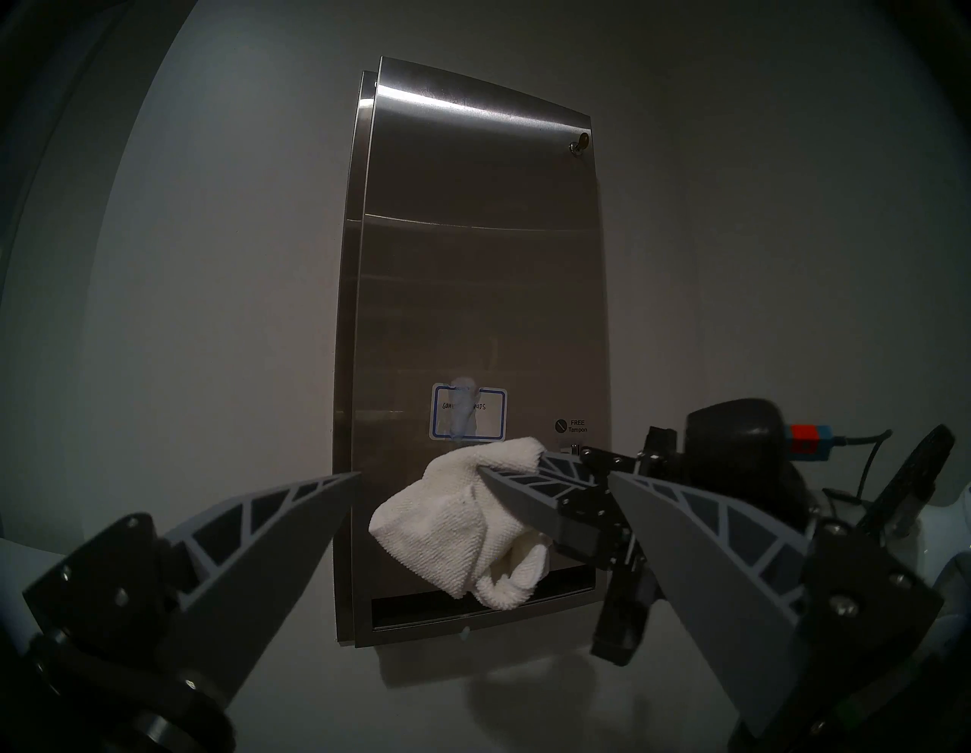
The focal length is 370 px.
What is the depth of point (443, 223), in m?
0.407
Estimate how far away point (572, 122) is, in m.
0.490
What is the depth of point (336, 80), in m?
0.434
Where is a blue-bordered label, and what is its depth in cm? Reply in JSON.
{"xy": [493, 416], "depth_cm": 40.8}
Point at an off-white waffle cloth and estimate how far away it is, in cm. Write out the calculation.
Pixel: (453, 525)
Edge pixels: (454, 449), (463, 596)
Apparent span = sqrt((463 - 454)^2 + (596 - 449)^2) = 147 px
Actual span ≈ 9.0 cm
Depth = focal length * actual span / apparent span = 370 * 9.0 / 147 = 22.7 cm
